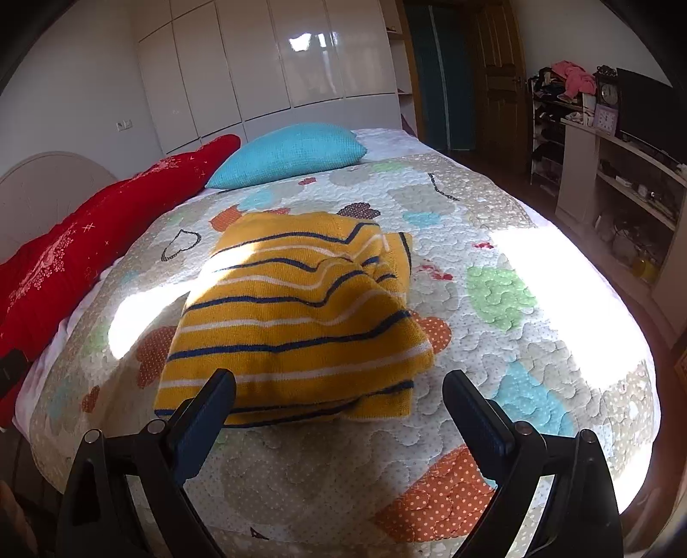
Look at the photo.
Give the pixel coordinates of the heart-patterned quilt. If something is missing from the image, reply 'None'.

column 507, row 300

